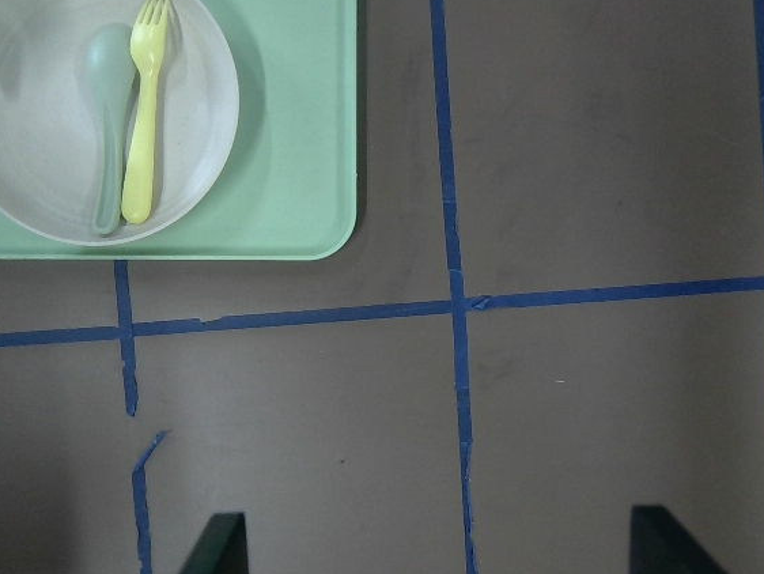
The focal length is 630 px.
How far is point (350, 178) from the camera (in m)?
0.461
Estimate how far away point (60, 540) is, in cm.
47.4
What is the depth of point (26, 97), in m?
0.454
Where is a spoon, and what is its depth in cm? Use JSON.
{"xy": [110, 71], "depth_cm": 44.8}
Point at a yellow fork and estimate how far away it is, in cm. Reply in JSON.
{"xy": [150, 26], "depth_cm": 43.7}
